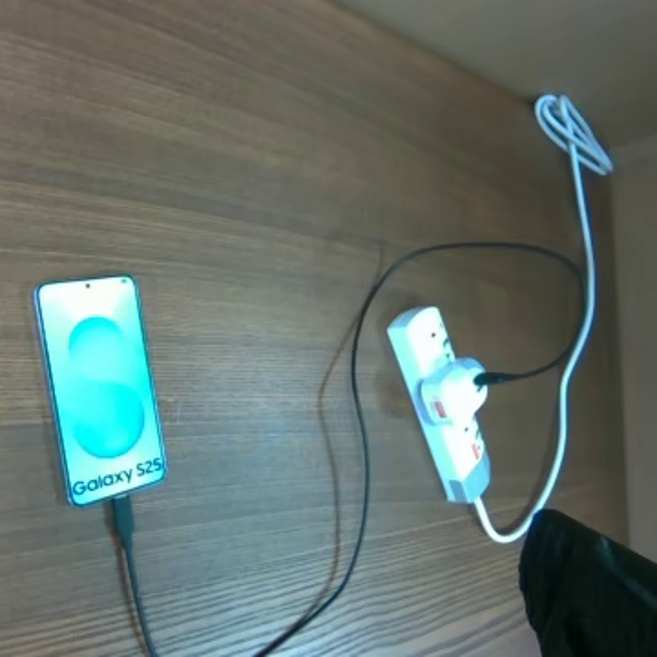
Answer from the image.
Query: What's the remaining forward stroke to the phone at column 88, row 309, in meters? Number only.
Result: 0.280
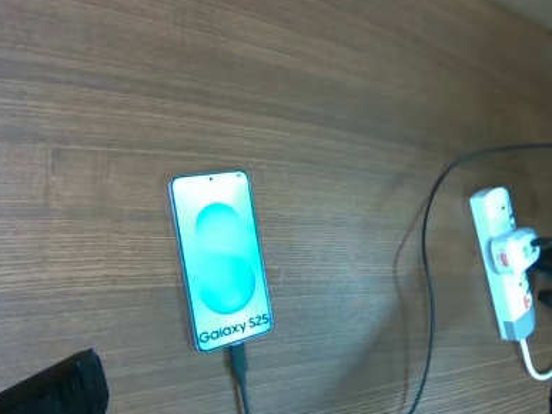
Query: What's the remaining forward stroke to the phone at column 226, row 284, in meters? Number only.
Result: 0.250
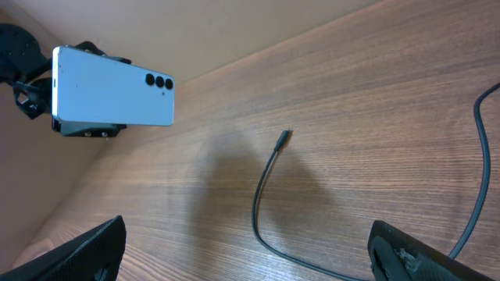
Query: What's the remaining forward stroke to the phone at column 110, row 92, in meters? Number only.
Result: 0.190
